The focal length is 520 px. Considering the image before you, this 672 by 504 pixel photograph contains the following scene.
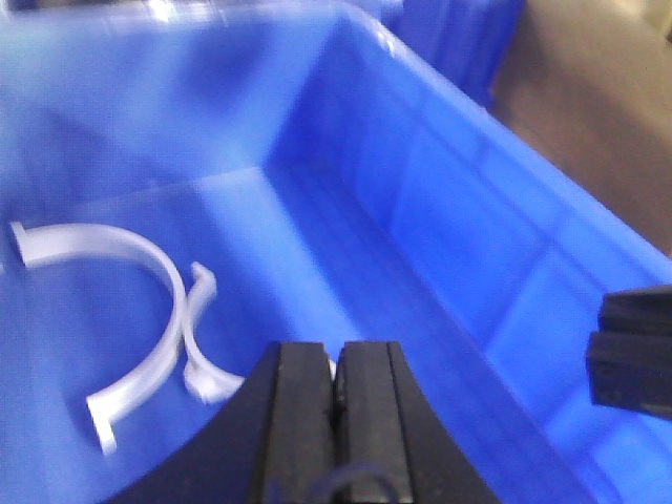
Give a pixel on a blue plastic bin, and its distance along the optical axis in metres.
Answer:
(462, 253), 0.392 metres

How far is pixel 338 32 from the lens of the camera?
0.455m

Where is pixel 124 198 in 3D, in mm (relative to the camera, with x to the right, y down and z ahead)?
(-180, -27, 467)

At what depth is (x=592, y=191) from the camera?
51.9cm

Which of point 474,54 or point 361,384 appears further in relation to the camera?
point 474,54

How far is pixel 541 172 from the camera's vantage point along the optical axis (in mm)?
318

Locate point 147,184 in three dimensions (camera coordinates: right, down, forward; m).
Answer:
(-0.161, -0.040, 0.471)

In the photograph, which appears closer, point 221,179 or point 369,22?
point 369,22

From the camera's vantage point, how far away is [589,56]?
0.515 metres

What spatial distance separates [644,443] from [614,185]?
0.272 meters

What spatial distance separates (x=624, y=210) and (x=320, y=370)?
48.1 centimetres

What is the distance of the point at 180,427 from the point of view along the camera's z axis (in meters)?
0.335

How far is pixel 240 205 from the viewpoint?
1.578ft

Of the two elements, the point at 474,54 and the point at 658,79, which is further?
the point at 474,54

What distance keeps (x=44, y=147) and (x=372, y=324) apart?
11.39 inches

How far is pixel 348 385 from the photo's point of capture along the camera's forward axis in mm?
91

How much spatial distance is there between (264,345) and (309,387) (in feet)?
0.995

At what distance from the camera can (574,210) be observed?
0.299m
